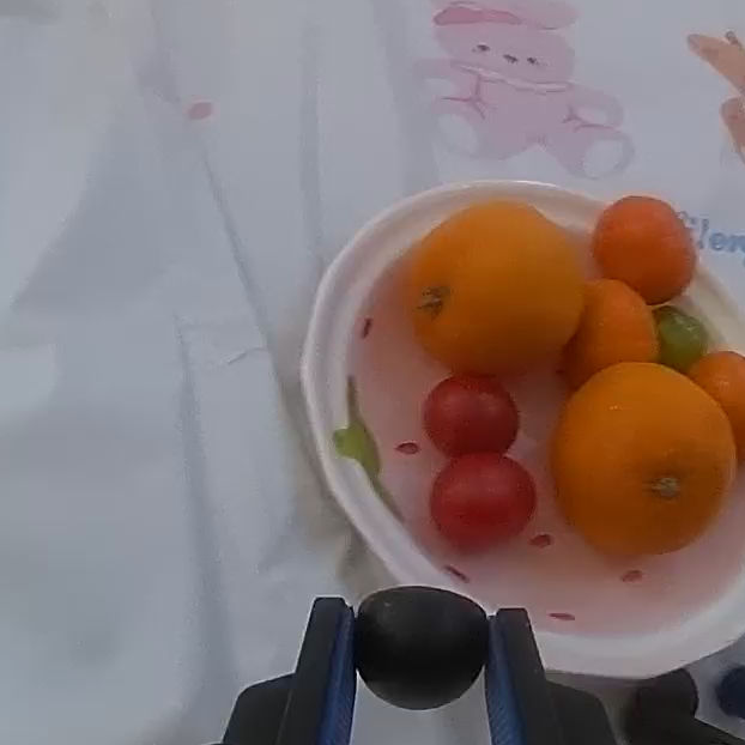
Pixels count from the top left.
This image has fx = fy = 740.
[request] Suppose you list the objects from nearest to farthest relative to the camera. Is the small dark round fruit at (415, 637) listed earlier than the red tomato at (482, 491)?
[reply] yes
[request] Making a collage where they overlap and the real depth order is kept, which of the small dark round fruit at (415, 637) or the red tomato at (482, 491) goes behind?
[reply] the red tomato
